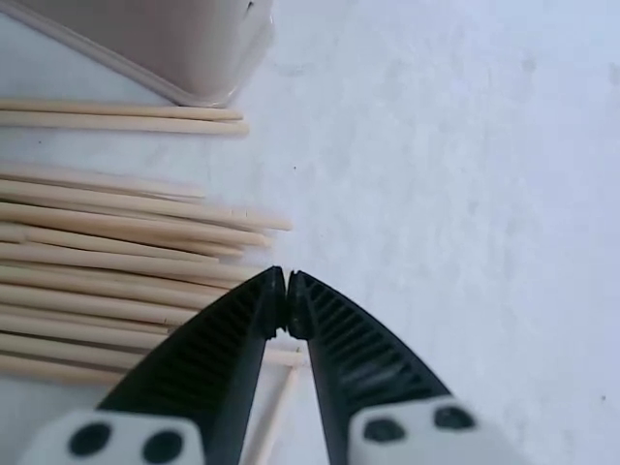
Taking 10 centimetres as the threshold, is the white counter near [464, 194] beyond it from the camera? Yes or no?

yes

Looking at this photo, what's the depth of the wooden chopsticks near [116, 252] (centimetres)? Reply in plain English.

The wooden chopsticks near [116, 252] appears at a camera distance of 16.1 centimetres.

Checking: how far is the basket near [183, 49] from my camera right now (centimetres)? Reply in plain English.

In camera coordinates, the basket near [183, 49] has a depth of 16.4 centimetres.

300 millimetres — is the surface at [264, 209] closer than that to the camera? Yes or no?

yes

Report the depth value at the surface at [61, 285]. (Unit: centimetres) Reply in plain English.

The surface at [61, 285] has a depth from the camera of 15.2 centimetres.

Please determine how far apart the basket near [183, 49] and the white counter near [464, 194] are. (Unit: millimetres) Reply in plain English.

The Euclidean distance from the basket near [183, 49] to the white counter near [464, 194] measures 134 millimetres.

